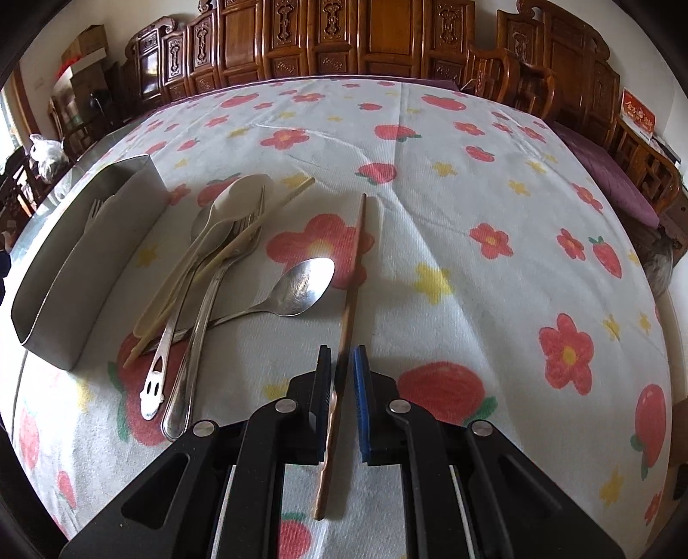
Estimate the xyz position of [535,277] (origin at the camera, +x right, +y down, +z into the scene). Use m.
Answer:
(0.138, -0.009, 0.152)

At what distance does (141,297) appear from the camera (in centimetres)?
15.6

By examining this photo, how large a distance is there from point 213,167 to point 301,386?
260 millimetres

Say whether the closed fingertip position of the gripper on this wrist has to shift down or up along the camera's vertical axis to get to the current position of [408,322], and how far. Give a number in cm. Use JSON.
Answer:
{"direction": "up", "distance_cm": 1.9}

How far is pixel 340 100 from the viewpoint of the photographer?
0.335 m

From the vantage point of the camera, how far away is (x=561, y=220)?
0.184 metres

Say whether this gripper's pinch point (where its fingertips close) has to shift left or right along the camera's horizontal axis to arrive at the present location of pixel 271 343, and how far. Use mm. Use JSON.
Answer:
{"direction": "left", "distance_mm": 39}

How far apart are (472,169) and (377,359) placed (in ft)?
0.692

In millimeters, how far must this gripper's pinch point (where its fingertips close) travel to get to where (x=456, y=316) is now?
68

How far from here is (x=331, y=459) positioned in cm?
10.3

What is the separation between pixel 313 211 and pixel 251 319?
0.303 ft

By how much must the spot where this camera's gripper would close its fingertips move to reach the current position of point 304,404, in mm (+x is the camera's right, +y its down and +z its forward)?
(-14, 2, -46)

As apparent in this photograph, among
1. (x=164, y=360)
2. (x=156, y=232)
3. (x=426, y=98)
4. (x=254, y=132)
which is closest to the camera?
(x=164, y=360)

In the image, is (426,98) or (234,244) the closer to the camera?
(234,244)

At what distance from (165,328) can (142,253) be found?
10.2cm

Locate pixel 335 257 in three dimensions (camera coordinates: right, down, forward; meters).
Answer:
(-0.004, -0.020, 0.165)

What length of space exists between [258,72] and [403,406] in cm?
140.6

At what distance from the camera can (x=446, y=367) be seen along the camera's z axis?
125 mm

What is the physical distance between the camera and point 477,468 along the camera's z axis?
2.04 inches

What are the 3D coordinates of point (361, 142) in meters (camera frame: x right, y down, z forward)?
(0.020, -0.154, 0.247)

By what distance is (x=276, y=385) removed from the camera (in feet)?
0.408

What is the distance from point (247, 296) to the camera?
6.02 inches

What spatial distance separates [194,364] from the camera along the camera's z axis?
12.9cm

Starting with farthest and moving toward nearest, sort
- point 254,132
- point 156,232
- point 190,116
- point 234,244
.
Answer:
1. point 190,116
2. point 254,132
3. point 156,232
4. point 234,244

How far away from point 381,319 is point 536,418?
10.8 cm

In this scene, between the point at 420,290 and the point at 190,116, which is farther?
the point at 190,116

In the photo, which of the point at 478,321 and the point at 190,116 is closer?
the point at 478,321
